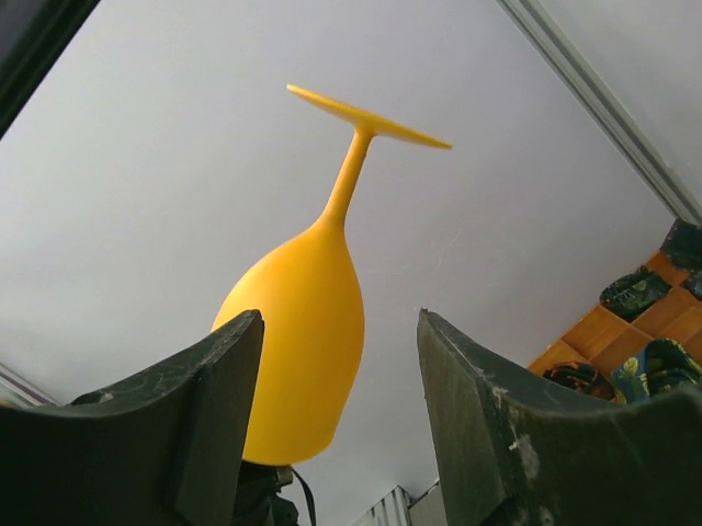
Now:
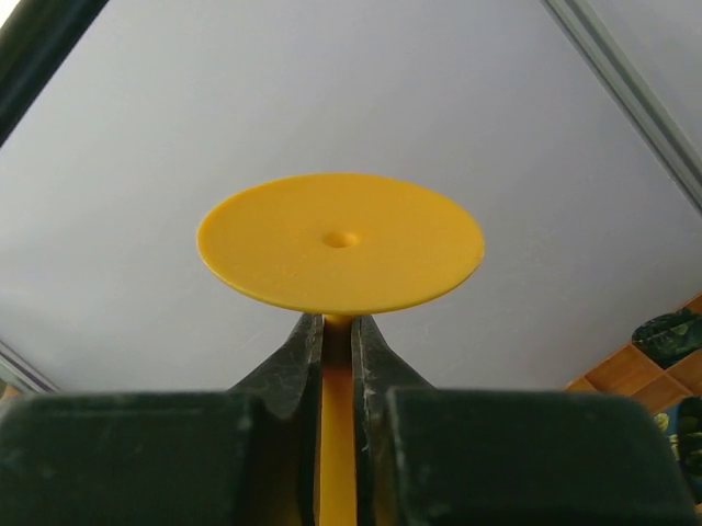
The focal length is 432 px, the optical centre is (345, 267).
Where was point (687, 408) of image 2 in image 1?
[652, 349]
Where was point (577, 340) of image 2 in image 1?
[552, 306]
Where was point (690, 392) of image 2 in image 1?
[653, 338]
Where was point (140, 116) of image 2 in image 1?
[128, 123]
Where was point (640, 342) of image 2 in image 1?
[607, 301]
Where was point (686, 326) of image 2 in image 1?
[644, 282]
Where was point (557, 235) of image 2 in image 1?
[527, 211]
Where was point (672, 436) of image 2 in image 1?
[642, 375]
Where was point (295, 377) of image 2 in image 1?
on the gripper
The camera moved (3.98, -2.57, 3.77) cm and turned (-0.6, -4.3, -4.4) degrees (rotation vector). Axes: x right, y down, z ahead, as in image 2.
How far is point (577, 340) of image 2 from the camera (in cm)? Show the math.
Match in image 1: (552, 306)
Lens distortion: small
Corrected for the turn = (552, 306) rotated by (0.6, 4.3, 4.4) degrees = (590, 321)
Disparity in y = 321 - 340 = -19 px
Pixels from centre = 321 - 267 = 54 px
Depth = (focal length * move down - pixels from centre * move ahead) / disparity = (432 * (-2.57) - 54 * 3.77) / (-19) = (-1110.24 - 203.58) / (-19) = -1313.82 / (-19) = 69.1 cm
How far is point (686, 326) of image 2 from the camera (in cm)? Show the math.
Match in image 1: (644, 282)
Lens distortion: small
Corrected for the turn = (644, 282) rotated by (0.6, 4.3, 4.4) degrees = (692, 304)
Disparity in y = 304 - 326 = -22 px
Pixels from centre = 304 - 267 = 37 px
Depth = (focal length * move down - pixels from centre * move ahead) / disparity = (432 * (-2.57) - 37 * 3.77) / (-22) = (-1110.24 - 139.49) / (-22) = -1249.73 / (-22) = 56.8 cm
